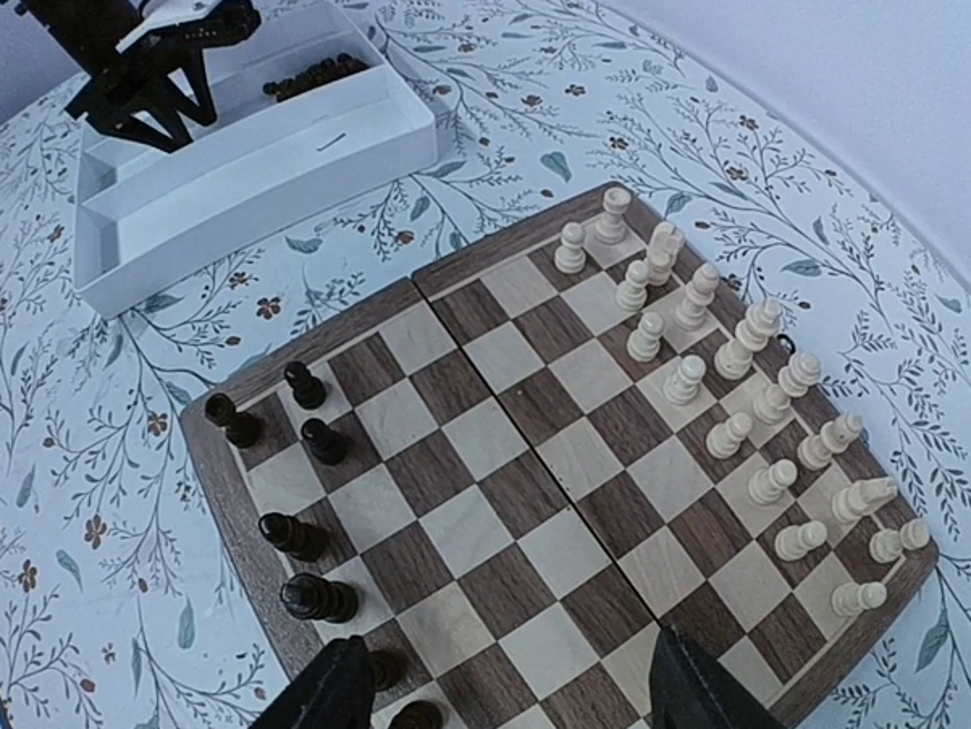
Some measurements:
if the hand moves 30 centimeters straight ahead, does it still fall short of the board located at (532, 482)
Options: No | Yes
No
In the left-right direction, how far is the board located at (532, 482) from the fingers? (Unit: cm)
right: 1.2 centimeters
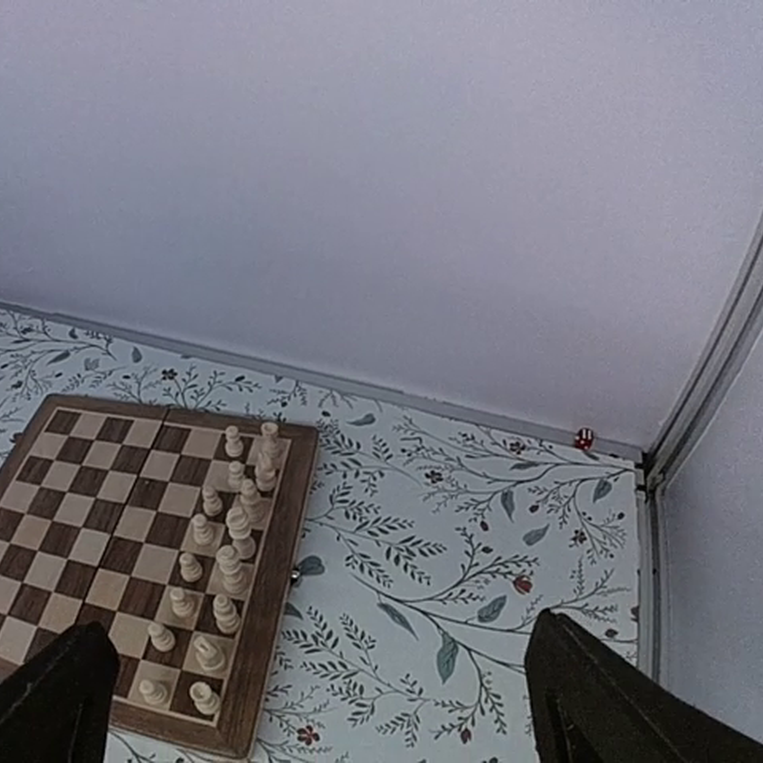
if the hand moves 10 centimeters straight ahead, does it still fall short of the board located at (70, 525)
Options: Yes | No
Yes
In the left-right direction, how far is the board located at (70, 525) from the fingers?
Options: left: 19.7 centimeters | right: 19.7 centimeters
left: 19.7 centimeters
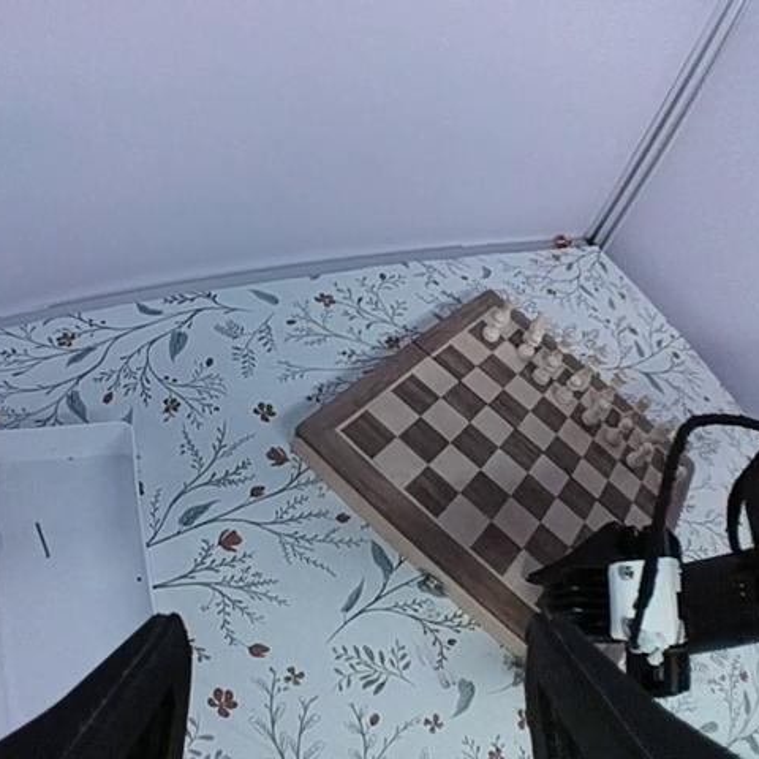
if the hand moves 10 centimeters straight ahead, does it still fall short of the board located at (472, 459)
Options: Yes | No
Yes
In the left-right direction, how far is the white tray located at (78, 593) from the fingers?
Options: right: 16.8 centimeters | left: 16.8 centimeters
left: 16.8 centimeters
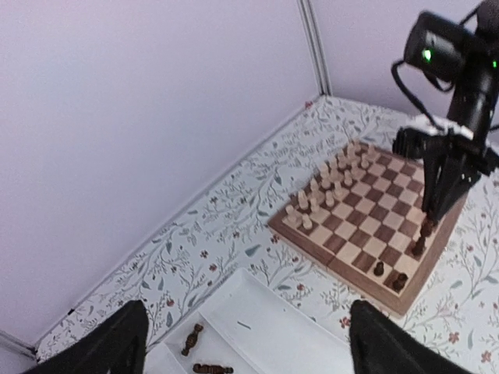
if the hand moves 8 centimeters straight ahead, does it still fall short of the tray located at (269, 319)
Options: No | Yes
Yes
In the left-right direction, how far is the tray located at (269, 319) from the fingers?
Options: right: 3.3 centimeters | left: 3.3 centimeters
right: 3.3 centimeters
